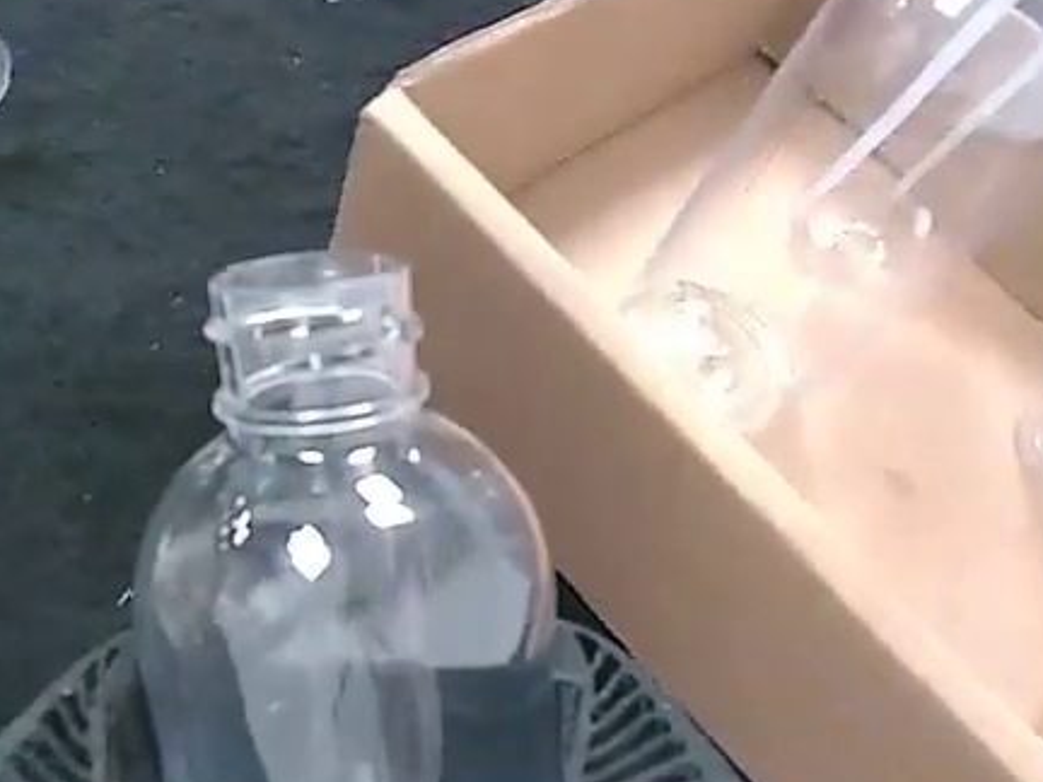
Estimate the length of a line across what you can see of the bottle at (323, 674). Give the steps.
Real size ~ 5.1 cm
Edges: (144, 689), (554, 656)
Apparent size = sqrt((554 - 144)**2 + (689 - 656)**2) = 411 px
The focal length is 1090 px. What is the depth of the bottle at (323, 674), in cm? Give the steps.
Distance from the camera = focal length * real size / apparent size = 1090 * 5.1 / 411 = 13.5 cm
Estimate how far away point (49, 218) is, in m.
0.21
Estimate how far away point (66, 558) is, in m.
0.18
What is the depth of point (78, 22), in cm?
22.7
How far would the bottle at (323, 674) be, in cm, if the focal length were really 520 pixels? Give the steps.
Distance from the camera = focal length * real size / apparent size = 520 * 5.1 / 411 = 6.5 cm
